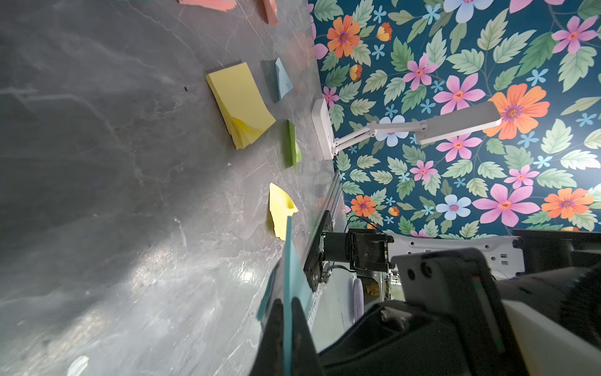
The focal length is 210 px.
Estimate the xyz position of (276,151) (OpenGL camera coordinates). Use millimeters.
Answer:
(-23, 57, -332)

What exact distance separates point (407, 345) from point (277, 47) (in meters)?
0.394

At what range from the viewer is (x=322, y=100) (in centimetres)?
51.4

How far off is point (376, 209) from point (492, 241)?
1.340 ft

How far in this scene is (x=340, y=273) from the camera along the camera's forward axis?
67.0 centimetres

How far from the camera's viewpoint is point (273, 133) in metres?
0.327

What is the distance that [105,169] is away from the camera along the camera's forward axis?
0.429ft

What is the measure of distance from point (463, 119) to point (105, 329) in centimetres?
60.5

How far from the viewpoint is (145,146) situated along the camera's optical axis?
0.153m

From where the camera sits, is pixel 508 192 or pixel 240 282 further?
pixel 508 192

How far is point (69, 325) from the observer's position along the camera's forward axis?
113 mm

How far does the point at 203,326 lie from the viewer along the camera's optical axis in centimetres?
19.1

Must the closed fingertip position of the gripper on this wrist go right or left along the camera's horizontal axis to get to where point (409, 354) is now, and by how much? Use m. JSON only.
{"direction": "right", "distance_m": 0.048}

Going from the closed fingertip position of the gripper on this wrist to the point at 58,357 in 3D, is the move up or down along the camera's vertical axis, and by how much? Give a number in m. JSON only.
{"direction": "down", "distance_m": 0.031}

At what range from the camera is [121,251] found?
0.137 meters

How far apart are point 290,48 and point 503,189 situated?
2.280 feet

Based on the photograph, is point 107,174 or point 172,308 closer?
point 107,174

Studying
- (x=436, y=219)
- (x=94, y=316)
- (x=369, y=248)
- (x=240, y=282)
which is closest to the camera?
(x=94, y=316)

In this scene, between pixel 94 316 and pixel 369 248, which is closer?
pixel 94 316

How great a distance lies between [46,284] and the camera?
106 mm

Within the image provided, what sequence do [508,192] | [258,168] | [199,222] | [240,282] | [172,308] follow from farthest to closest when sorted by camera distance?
[508,192], [258,168], [240,282], [199,222], [172,308]

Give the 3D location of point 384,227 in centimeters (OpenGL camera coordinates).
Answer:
(35.7, -13.7, -79.8)

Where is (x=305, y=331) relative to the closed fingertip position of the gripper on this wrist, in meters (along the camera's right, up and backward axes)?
(0.005, 0.006, 0.025)

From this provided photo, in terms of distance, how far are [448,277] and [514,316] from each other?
29mm

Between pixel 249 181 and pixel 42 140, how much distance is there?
0.579 feet

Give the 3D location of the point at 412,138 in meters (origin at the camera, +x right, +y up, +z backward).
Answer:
(0.365, 0.141, -0.626)

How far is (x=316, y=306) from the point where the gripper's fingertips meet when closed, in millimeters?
409
